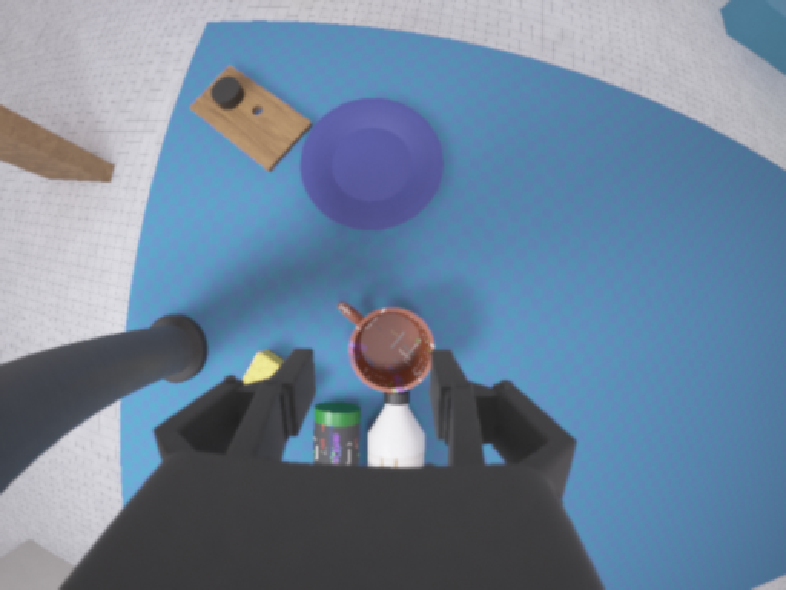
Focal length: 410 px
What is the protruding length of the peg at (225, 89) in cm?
2.3 cm.
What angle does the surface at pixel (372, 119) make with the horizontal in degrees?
20°.
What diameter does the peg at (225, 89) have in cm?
4.2 cm.
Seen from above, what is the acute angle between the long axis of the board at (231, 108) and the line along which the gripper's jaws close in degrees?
39°.
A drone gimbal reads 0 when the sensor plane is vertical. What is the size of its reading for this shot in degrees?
88°.
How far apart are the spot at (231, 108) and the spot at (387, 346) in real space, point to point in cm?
37.9 cm.
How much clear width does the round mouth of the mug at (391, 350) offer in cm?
7.9 cm.
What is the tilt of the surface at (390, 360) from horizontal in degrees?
0°.
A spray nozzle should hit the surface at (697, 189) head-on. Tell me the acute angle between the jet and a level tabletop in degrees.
90°.
